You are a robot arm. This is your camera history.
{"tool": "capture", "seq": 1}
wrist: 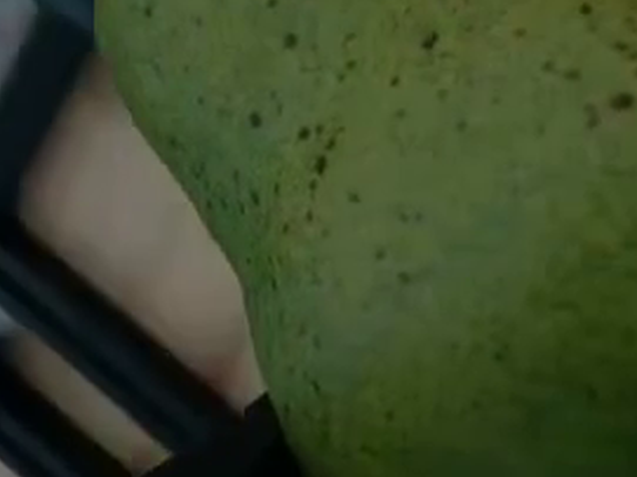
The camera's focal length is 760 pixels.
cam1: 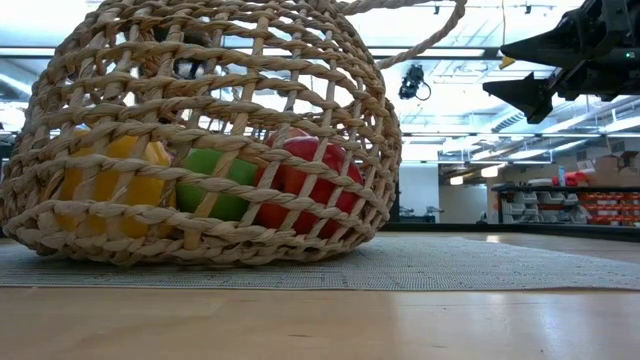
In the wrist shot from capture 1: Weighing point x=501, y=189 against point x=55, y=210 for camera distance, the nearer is point x=501, y=189.
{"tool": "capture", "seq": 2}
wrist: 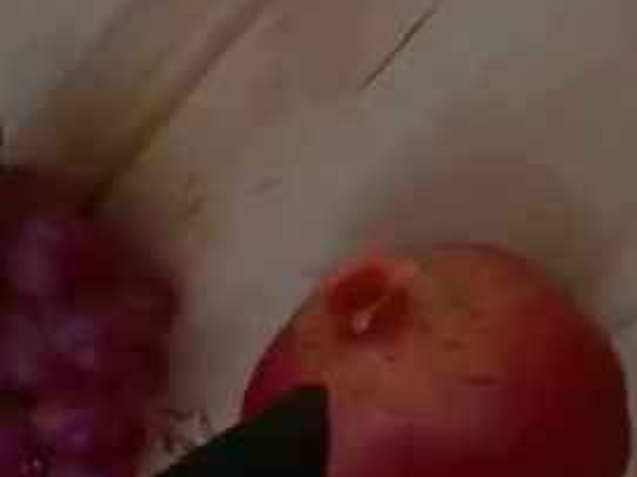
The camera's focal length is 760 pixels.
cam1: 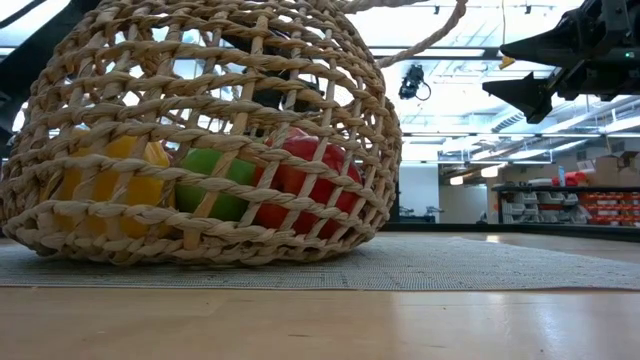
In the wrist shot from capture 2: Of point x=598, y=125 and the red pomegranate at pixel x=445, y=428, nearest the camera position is the red pomegranate at pixel x=445, y=428.
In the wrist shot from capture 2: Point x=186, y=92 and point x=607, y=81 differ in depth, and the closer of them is point x=607, y=81.
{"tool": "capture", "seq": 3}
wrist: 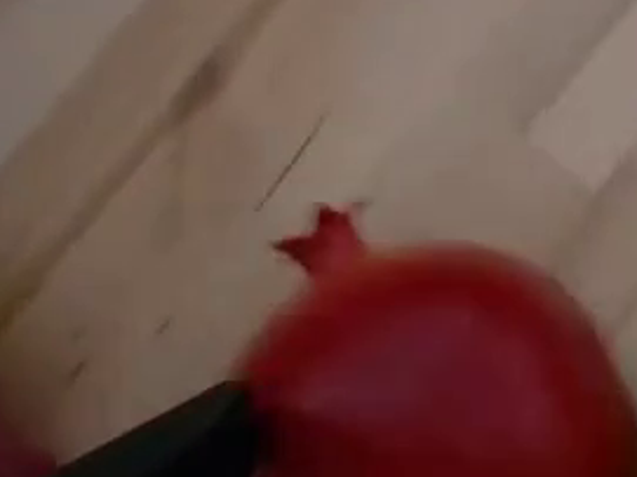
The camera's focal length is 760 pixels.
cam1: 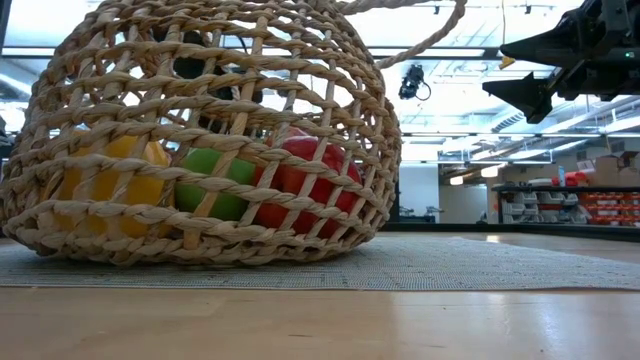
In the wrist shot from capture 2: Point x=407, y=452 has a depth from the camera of 114 millimeters.
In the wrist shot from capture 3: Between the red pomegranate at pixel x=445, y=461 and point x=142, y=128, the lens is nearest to the red pomegranate at pixel x=445, y=461.
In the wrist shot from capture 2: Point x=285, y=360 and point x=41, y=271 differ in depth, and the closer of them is point x=285, y=360.
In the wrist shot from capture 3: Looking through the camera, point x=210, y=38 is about 186 millimeters away.
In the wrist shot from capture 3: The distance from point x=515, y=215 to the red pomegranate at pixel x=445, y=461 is 91 millimeters.
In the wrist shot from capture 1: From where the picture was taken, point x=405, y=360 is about 72 millimeters away.
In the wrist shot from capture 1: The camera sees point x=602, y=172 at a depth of 63 millimeters.
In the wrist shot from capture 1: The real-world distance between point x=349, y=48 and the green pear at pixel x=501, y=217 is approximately 27 millimeters.
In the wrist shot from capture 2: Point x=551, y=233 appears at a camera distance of 175 millimeters.
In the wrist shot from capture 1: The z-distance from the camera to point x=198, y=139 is 101 millimeters.
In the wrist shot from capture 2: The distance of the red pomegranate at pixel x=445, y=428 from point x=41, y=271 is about 103 millimeters.
